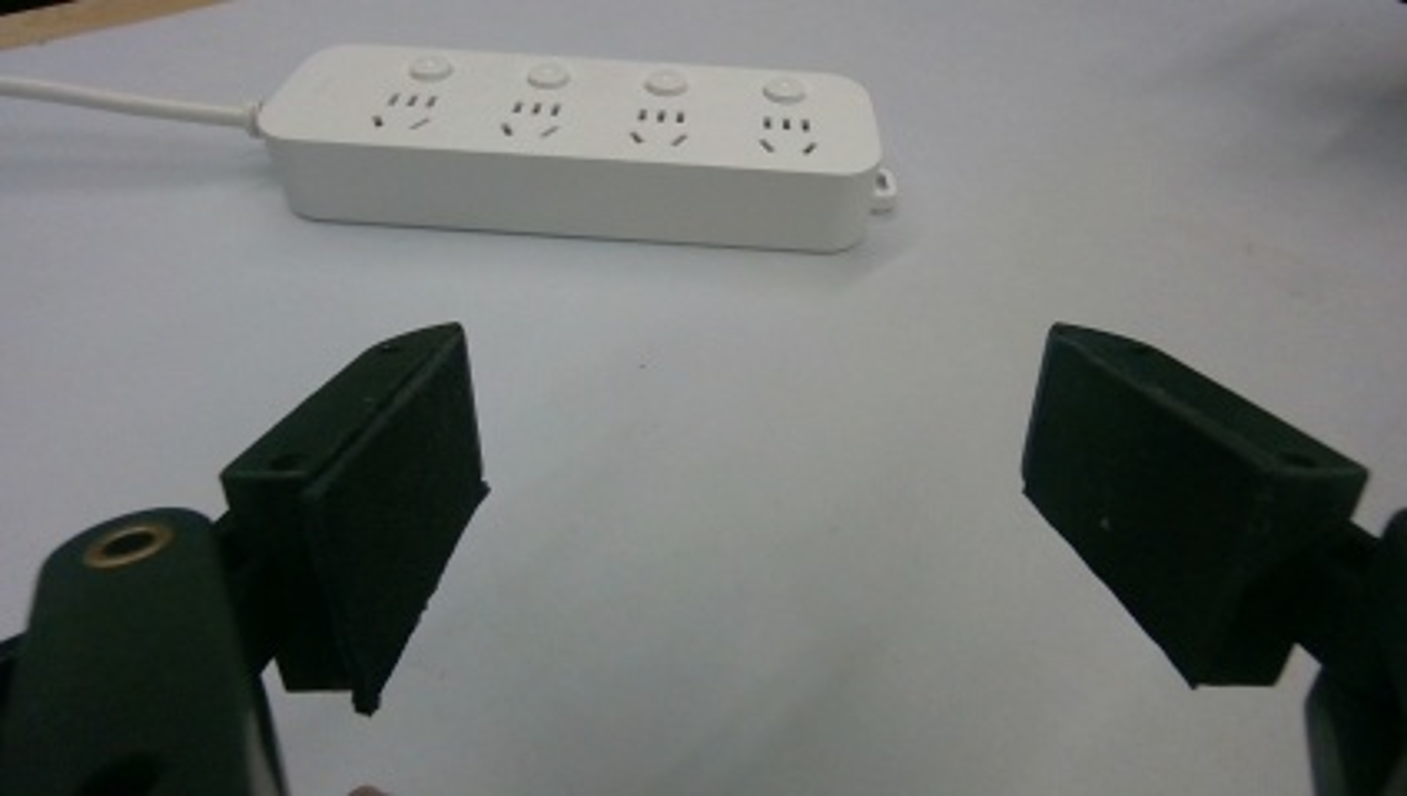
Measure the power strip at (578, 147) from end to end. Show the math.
Actual span ≈ 20.0 cm
Edge pixels: (259, 127), (882, 166)
Span in pixels = √((882 − 259)² + (166 − 127)²) = 624 px
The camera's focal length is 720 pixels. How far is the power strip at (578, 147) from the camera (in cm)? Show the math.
Depth = focal length × actual span / span in pixels = 720 × 20.0 / 624 = 23.1 cm
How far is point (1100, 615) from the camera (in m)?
0.165
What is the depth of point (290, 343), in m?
0.213
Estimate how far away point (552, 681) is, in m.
0.151
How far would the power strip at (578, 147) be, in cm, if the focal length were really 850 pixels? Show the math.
Depth = focal length × actual span / span in pixels = 850 × 20.0 / 624 = 27.2 cm
